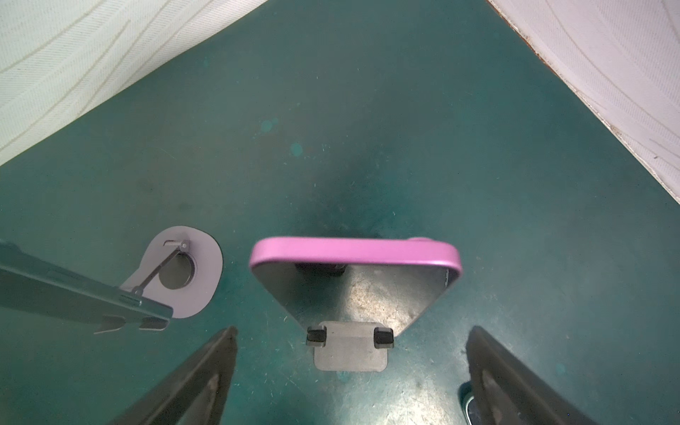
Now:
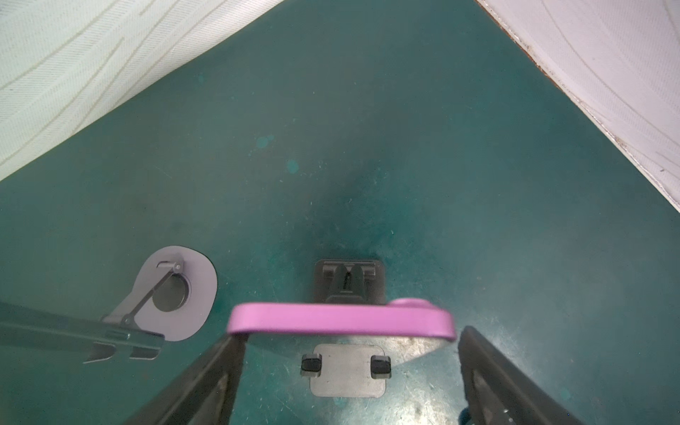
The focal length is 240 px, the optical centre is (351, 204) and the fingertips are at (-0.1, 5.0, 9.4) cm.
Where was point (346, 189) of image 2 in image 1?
[349, 172]
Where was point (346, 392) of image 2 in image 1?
[349, 367]
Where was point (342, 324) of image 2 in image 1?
[358, 254]
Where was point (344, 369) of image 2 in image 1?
[347, 344]
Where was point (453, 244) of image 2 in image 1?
[453, 226]
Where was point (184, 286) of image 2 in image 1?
[190, 265]
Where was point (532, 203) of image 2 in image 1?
[529, 187]
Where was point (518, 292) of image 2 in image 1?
[516, 271]
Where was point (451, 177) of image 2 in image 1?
[451, 161]
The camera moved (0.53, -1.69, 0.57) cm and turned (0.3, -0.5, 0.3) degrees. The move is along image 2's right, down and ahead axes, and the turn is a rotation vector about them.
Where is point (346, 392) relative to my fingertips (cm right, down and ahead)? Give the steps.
Same point in image 1: (349, 367)
Lens distortion: small
With the camera's turn undone = (349, 367) rotated by (-0.3, 0.5, -0.3) degrees = (352, 369)
Disparity in y = 369 - 392 = -23 px
Pixels from centre = 369 - 204 = 165 px
Depth = (focal length · move down - pixels from centre · move ahead) / disparity = (240 · (-1.69) - 165 · 0.57) / (-23) = (-405.6 - 94.05) / (-23) = -499.65 / (-23) = 21.7 cm
Right of the camera ≈ -0.5 cm
Down from the camera ≈ 16.0 cm
Offset = (right, down, depth) - fingertips = (-0.5, 16.0, 21.7) - (-0.1, 5.0, 9.4) = (-0.4, 11.0, 12.3) cm
Between the fingers? no
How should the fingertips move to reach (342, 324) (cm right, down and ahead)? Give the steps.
Same point in image 1: (358, 254)
Lens distortion: small
With the camera's turn undone = (358, 254) rotated by (-0.3, 0.5, -0.3) degrees = (360, 255)
Disparity in y = 255 - 324 = -69 px
Pixels from centre = 255 - 204 = 51 px
Depth = (focal length · move down - pixels from centre · move ahead) / disparity = (240 · (-1.69) - 51 · 0.57) / (-69) = (-405.6 - 29.07) / (-69) = -434.67 / (-69) = 6.3 cm
Right of the camera ≈ -0.3 cm
Down from the camera ≈ 3.0 cm
Offset = (right, down, depth) - fingertips = (-0.3, 3.0, 6.3) - (-0.1, 5.0, 9.4) = (-0.2, -2.0, -3.1) cm
Between the fingers? no
